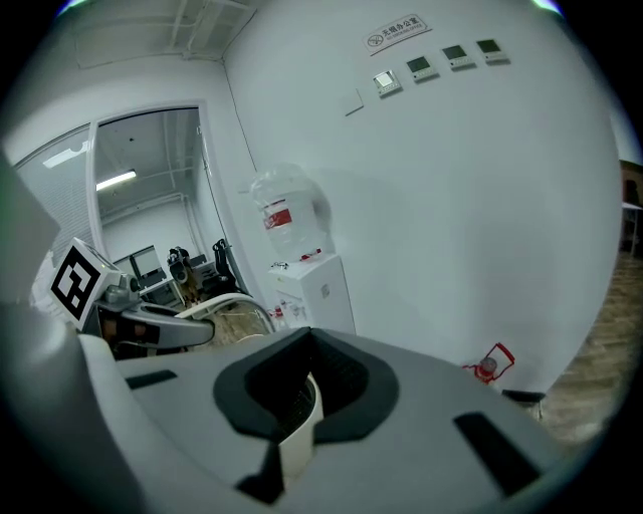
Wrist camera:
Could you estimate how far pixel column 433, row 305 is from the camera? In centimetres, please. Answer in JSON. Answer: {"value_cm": 50.4}
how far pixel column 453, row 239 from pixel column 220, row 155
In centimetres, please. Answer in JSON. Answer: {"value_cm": 147.1}
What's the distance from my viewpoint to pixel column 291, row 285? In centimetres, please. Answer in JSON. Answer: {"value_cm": 63.2}
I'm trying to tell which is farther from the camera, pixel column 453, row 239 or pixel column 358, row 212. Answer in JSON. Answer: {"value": "pixel column 358, row 212"}
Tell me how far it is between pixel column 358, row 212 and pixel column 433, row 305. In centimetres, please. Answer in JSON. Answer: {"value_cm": 48.8}
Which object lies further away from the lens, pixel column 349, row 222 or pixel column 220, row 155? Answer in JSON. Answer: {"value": "pixel column 220, row 155"}
